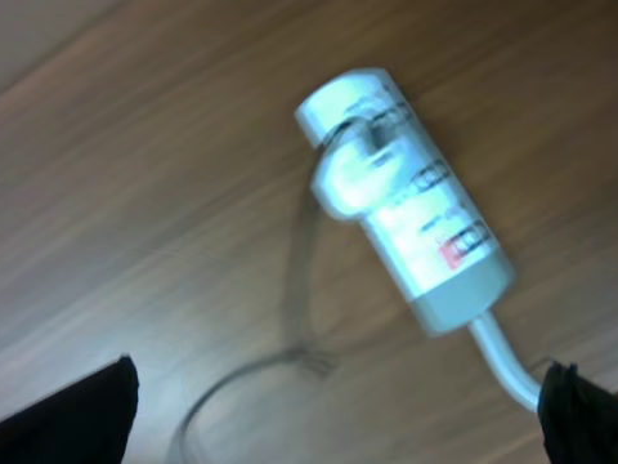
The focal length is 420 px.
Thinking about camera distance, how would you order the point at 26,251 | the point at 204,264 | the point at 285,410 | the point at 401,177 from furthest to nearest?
the point at 26,251
the point at 204,264
the point at 285,410
the point at 401,177

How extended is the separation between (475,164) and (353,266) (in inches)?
4.91

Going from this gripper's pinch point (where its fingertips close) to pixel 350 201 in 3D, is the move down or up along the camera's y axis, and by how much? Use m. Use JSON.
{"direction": "up", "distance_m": 0.055}

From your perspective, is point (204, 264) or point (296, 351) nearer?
point (296, 351)

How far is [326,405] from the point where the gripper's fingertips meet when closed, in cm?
25.0

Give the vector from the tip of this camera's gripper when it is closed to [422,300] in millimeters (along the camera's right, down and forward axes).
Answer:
(75, 15, 199)

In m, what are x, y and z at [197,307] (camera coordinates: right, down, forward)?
(-0.093, 0.064, 0.360)

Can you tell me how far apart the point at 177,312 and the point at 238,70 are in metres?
0.219

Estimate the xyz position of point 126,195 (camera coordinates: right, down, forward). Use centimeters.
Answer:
(-16.4, -3.3, 39.0)

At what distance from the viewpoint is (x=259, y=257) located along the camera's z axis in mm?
352

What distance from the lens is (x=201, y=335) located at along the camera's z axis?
14.01 inches

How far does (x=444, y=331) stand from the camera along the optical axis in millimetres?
304

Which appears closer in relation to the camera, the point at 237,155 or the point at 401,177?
the point at 401,177

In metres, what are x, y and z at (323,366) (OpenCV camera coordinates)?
(0.012, 0.106, 0.328)

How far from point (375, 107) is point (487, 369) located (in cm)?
21.3

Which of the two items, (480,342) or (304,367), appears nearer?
(480,342)

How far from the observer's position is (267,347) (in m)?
0.341

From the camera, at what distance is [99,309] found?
1.255 feet

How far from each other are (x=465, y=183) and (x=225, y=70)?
0.765ft

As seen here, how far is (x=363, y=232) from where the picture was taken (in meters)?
0.332

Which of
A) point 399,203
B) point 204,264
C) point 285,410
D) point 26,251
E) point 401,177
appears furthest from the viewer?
point 26,251

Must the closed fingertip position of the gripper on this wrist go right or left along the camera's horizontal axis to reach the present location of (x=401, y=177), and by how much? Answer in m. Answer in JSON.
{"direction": "right", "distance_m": 0.056}

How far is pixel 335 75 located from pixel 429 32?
3.36 inches

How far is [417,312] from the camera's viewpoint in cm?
31.4

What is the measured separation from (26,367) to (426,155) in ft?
1.303

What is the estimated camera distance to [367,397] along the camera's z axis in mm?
317

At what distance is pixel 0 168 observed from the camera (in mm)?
429
